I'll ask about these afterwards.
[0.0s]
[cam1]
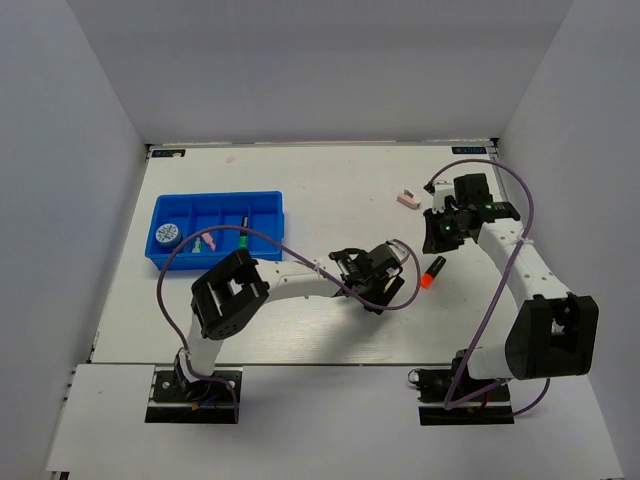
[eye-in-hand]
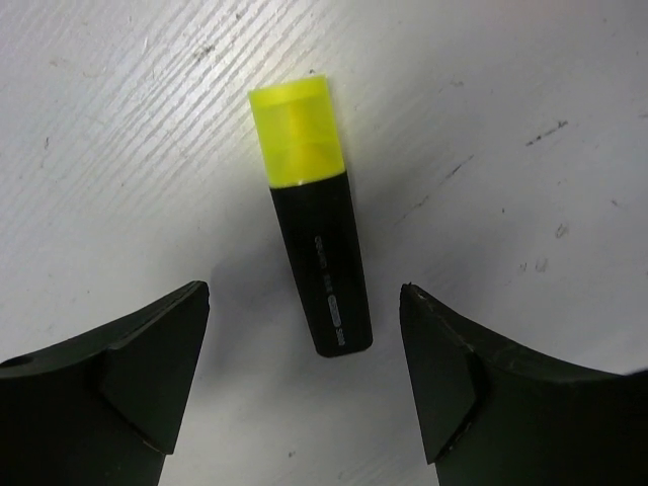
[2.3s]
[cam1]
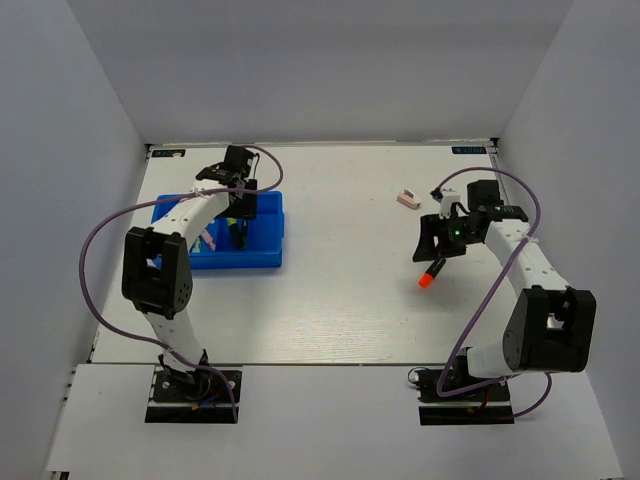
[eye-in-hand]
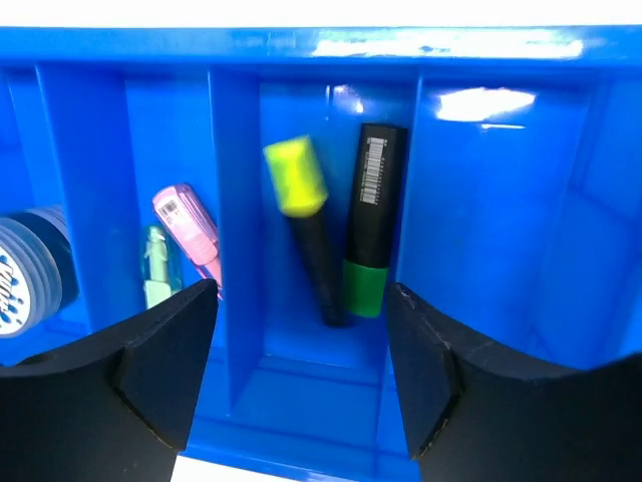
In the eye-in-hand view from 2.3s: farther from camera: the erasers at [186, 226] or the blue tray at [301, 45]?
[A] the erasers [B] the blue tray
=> [A] the erasers
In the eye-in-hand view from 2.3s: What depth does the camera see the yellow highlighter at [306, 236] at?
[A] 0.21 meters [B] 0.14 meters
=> [A] 0.21 meters
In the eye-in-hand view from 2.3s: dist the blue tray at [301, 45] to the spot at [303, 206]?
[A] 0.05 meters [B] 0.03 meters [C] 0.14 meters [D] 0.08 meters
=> [D] 0.08 meters
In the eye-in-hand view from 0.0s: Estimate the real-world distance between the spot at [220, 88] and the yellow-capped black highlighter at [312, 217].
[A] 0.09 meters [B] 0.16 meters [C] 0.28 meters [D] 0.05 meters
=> [D] 0.05 meters
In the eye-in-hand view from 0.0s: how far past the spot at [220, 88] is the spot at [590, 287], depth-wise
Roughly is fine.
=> 0.03 meters
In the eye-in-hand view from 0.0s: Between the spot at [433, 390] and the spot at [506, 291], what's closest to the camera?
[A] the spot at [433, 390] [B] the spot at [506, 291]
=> [A] the spot at [433, 390]
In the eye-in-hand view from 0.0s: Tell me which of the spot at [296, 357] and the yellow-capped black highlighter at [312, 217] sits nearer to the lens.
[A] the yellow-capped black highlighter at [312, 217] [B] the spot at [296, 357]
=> [A] the yellow-capped black highlighter at [312, 217]
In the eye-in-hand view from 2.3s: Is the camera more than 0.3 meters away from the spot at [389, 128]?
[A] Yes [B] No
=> [B] No
